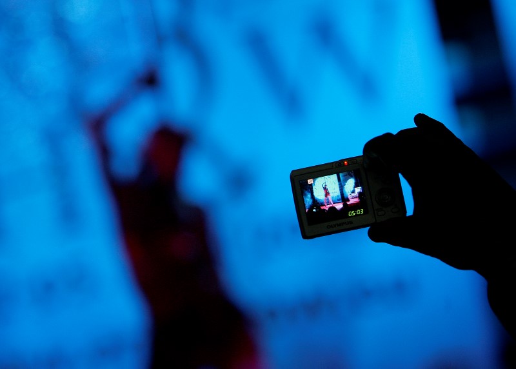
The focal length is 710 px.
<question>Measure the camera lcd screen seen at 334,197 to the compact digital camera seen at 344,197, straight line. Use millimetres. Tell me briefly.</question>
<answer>About 8 millimetres apart.</answer>
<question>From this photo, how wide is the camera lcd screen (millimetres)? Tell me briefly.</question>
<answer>It's about 51 millimetres across.</answer>
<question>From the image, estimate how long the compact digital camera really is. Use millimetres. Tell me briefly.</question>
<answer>It's about 89 millimetres long.</answer>
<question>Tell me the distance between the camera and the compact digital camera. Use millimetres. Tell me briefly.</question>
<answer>That's 585 millimetres.</answer>
